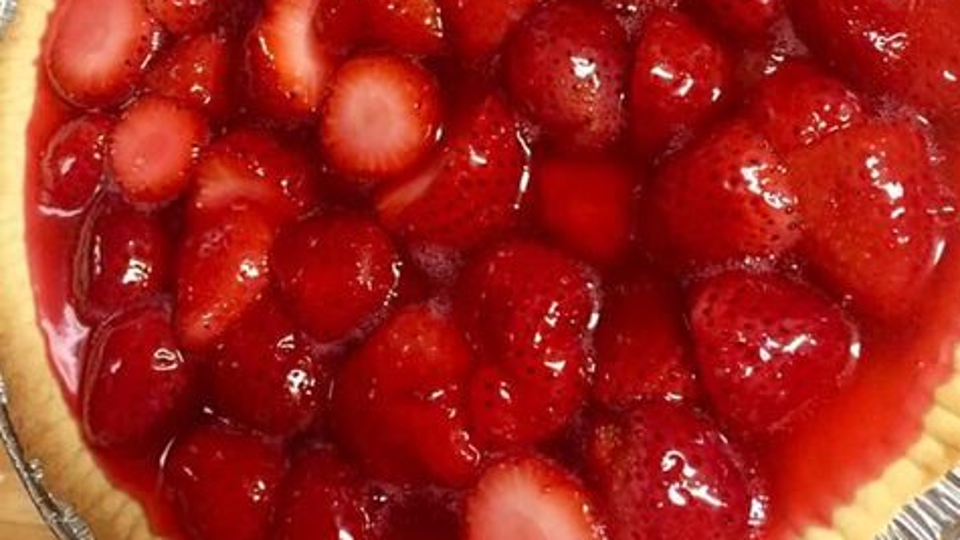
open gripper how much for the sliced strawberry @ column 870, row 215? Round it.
1 inch
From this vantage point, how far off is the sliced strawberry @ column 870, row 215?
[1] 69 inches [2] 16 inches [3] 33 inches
2
